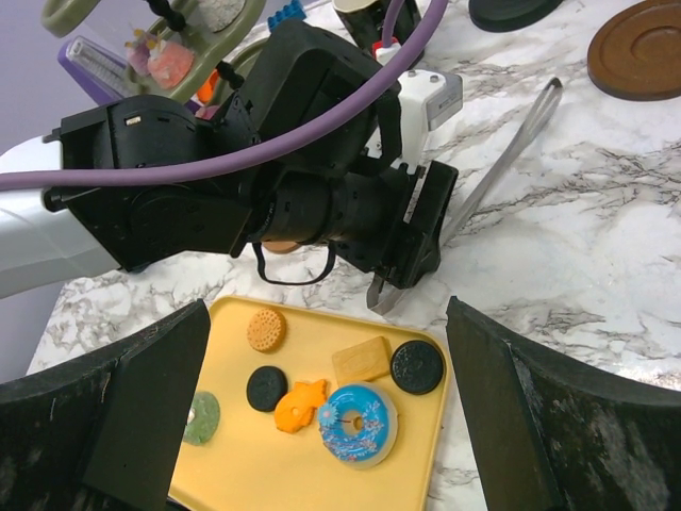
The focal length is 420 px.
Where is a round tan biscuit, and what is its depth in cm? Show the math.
Pixel: (267, 329)
Edges: (256, 349), (276, 310)
Size in pixels = sqrt((276 - 256)**2 + (349 - 310)**2) = 44 px
Real size ~ 4.7 cm
Distance = focal length * real size / size in pixels = 420 * 4.7 / 44 = 44.9 cm
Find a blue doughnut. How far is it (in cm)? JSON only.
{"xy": [356, 423], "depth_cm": 35.7}
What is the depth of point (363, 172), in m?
0.275
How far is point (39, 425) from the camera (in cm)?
6.7
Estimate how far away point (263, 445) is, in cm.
41.4
